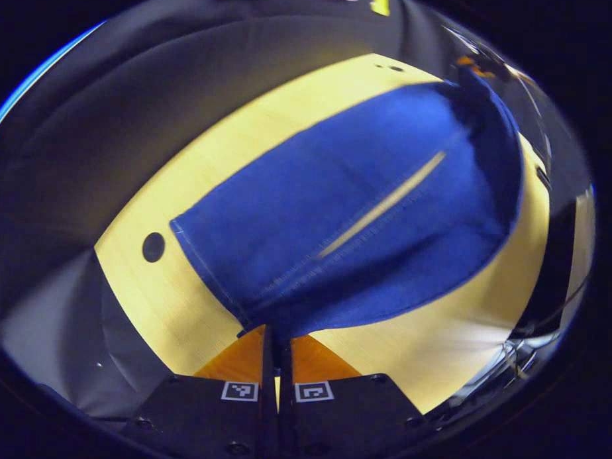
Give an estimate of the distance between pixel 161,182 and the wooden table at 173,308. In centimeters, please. Close to 26.7 centimeters.
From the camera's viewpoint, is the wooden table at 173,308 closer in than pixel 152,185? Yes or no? yes
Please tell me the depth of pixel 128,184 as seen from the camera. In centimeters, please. 26.7 centimeters.
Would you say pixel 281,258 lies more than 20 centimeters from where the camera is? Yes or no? yes
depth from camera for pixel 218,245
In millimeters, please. 296 millimeters or so.
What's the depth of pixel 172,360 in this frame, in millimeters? Estimated at 240 millimeters.
